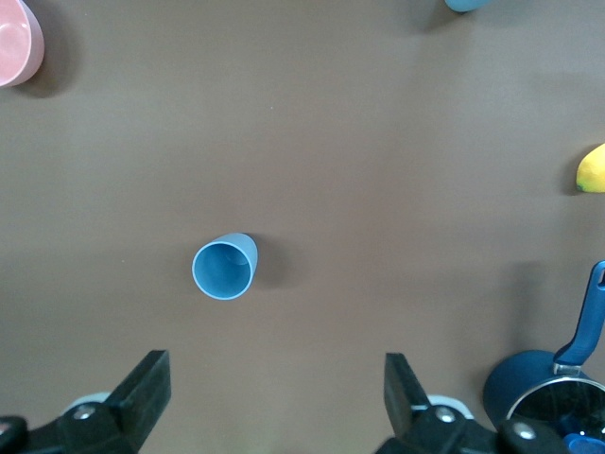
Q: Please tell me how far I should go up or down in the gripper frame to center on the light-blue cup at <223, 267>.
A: Down by 4.1 centimetres
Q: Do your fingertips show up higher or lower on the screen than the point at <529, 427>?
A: Higher
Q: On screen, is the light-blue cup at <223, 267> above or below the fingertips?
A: Above
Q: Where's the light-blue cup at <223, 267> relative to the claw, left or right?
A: Left
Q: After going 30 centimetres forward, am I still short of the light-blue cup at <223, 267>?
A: Yes
